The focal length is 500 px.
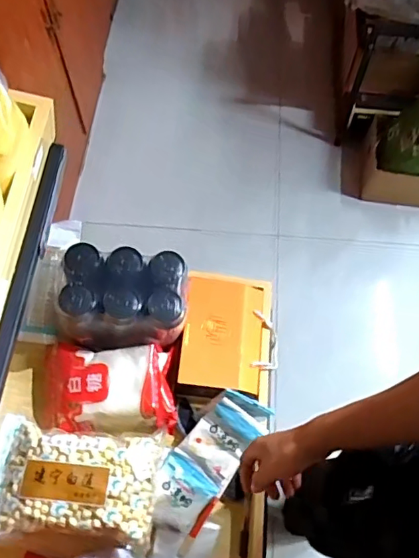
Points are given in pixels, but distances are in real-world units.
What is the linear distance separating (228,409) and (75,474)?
24.3 cm

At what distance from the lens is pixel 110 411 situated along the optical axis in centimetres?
74.7

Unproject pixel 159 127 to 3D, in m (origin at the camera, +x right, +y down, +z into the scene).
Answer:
(-0.180, -0.547, 1.809)

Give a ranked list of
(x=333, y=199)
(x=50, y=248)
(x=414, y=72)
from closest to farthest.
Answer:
(x=50, y=248) < (x=414, y=72) < (x=333, y=199)

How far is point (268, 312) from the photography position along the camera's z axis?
864mm

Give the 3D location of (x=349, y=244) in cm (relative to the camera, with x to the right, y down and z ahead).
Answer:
(44.0, -10.9, 156.6)

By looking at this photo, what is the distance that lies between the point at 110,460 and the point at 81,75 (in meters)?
1.259

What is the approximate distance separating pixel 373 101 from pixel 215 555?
132.7 cm

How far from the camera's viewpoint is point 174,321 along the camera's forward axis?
744 millimetres

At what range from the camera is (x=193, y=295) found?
822 millimetres

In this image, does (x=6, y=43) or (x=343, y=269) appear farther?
(x=343, y=269)

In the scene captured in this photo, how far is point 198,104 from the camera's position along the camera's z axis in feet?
5.679

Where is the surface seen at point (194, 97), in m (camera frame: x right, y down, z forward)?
(-0.050, -0.621, 1.710)

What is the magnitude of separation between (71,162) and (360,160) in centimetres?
92.4

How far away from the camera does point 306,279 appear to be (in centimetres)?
161.7

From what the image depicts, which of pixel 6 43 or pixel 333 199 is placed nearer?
pixel 6 43

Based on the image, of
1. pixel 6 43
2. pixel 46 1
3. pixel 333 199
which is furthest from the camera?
pixel 333 199

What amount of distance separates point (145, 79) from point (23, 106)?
1.297m

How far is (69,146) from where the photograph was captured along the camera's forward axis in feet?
5.209

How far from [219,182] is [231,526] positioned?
3.713 ft

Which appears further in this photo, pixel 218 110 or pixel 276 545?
pixel 218 110

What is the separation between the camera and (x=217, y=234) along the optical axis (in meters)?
1.602

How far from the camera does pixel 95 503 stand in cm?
62.3
